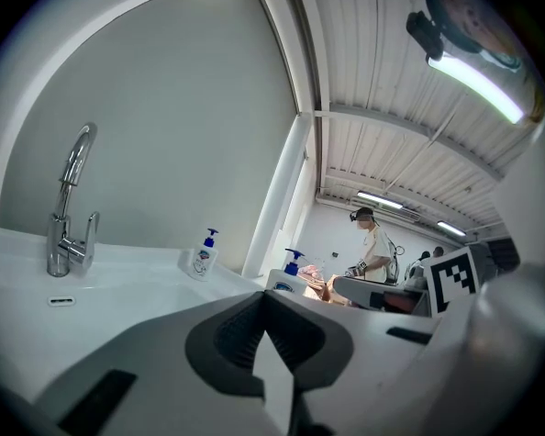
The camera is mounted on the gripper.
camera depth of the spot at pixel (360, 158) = 2.44 m
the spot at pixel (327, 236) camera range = 3.77 m
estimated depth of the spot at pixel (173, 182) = 0.50 m
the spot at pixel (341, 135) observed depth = 2.09 m
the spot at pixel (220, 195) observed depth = 0.80 m
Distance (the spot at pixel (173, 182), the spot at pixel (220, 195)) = 0.32 m
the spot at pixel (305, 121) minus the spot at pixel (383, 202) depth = -1.34 m
